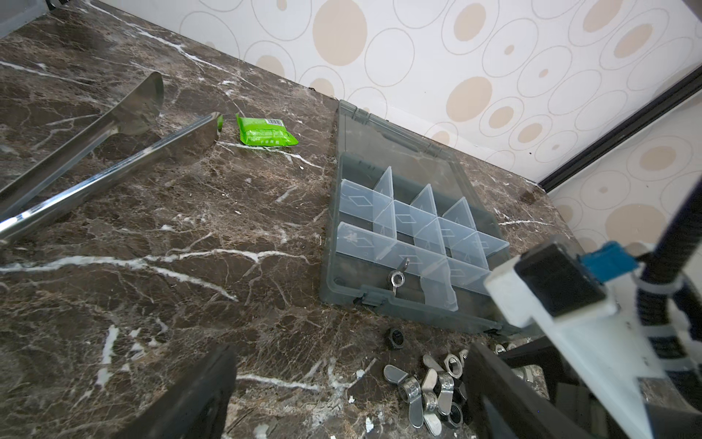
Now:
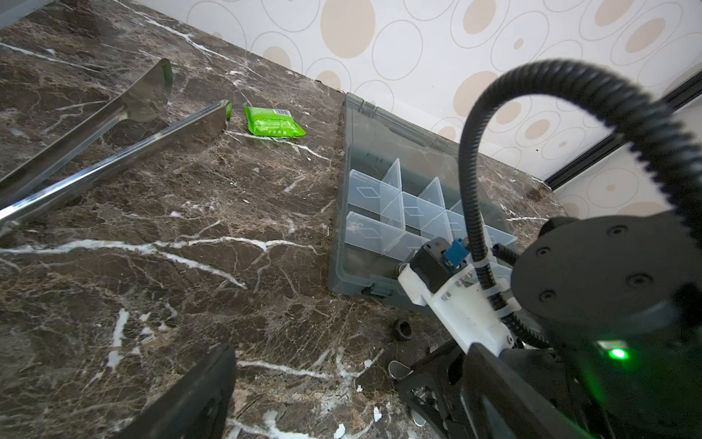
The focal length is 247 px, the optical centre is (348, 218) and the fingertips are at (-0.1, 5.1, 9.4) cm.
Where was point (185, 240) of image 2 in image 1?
[176, 254]
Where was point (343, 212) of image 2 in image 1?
[334, 221]
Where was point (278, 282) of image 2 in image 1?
[269, 294]
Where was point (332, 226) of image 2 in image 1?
[324, 235]
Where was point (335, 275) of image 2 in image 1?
[326, 286]
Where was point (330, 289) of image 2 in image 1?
[322, 299]
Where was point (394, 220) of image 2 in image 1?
[386, 227]
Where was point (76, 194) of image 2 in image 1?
[66, 210]
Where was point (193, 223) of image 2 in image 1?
[185, 236]
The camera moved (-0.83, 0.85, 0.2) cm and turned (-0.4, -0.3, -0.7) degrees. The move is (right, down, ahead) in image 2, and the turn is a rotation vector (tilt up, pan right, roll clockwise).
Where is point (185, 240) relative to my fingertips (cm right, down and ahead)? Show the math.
Match in image 1: (176, 254)
Lens distortion: small, but non-square pixels can throw off triangulation
Depth by eye ≈ 24.0 cm
Right of the camera ≈ -15.9 cm
Down from the camera ≈ 2.0 cm
From the fingertips = (right, down, depth) - fingertips = (-15.9, 2.0, 24.0) - (-0.1, 5.1, 9.4) = (-15.8, -3.1, 14.6) cm
Is that point where the fingertips would close? no
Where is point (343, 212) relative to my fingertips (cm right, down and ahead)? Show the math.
Match in image 1: (334, 221)
Lens distortion: small
With the camera's turn undone = (334, 221) rotated by (0.4, 0.3, 0.7) degrees = (335, 219)
Disparity in x = 335 - 343 = -8 px, too small to triangulate
Depth by eye ≈ 27.8 cm
Right of the camera = (x - centre x) * depth / focal length = (343 - 348) * 27.8 / 247 = -0.6 cm
Down from the camera = (y - centre y) * depth / focal length = (212 - 218) * 27.8 / 247 = -0.7 cm
From the fingertips = (right, down, depth) - fingertips = (-0.6, -0.7, 27.8) - (-0.1, 5.1, 9.4) = (-0.5, -5.8, 18.4) cm
Is that point where the fingertips would close? no
